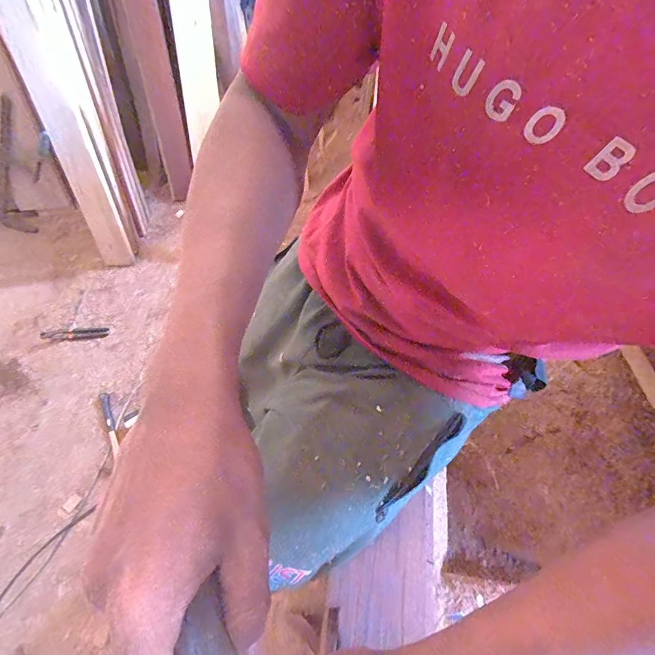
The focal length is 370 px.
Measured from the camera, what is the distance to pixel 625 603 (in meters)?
0.243

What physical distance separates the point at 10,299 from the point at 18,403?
1.493ft

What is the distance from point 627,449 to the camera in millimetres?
885

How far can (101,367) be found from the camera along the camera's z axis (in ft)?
4.280

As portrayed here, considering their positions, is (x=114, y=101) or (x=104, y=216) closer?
(x=114, y=101)

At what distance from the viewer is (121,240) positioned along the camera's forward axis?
1516 mm

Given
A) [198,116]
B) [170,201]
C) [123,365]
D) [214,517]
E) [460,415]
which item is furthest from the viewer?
[170,201]

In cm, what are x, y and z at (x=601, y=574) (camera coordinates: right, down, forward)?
(19.0, 17.1, 26.1)

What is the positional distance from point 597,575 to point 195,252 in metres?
0.347

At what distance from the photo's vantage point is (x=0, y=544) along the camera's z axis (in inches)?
43.26

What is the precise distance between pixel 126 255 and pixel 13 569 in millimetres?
1123

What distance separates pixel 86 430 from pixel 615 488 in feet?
4.957

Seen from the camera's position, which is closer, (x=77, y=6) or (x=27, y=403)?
(x=77, y=6)

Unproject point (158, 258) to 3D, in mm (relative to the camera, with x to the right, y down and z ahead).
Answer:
(-710, -290, 1521)

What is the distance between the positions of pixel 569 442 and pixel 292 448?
846mm

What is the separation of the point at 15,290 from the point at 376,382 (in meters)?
1.719

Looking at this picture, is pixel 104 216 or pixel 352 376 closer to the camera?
pixel 352 376

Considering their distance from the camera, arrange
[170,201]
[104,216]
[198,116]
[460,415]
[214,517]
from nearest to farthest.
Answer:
[214,517] → [460,415] → [198,116] → [104,216] → [170,201]

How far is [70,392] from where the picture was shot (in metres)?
1.278

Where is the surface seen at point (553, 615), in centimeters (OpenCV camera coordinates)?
(15.3, 19.5, 25.4)

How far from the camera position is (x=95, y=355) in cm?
132.4

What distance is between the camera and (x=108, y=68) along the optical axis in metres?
1.226

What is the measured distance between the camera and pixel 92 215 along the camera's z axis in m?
1.404
